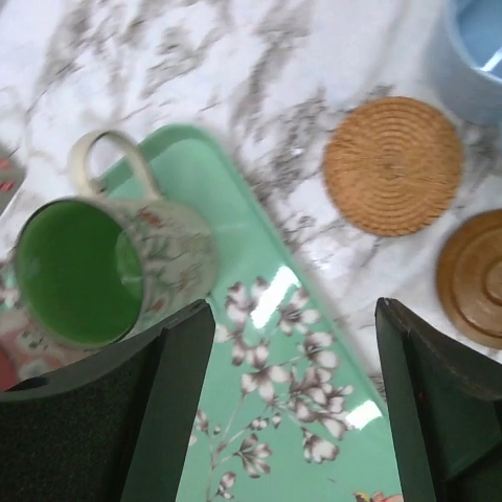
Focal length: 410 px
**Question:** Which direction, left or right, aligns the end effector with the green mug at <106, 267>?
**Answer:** Left

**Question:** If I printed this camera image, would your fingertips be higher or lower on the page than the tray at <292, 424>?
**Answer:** Higher

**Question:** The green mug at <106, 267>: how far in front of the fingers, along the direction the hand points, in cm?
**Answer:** Around 14.0cm

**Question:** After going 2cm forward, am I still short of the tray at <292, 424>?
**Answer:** Yes

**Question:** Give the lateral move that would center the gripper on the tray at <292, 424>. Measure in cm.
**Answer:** Left: 1.1cm

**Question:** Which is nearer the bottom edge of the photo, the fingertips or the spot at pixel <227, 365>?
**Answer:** The spot at pixel <227, 365>

